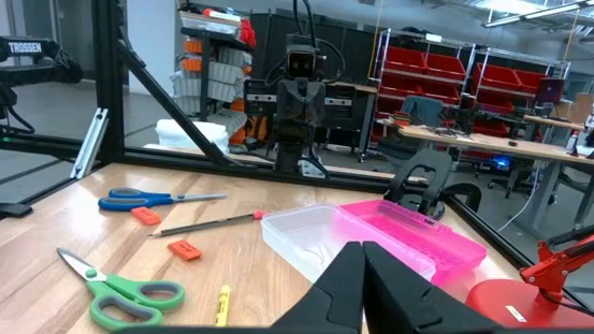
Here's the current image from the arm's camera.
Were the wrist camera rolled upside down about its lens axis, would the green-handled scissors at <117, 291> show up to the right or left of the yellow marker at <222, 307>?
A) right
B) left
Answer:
A) right
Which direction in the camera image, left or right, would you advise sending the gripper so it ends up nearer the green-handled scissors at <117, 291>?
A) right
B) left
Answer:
B) left
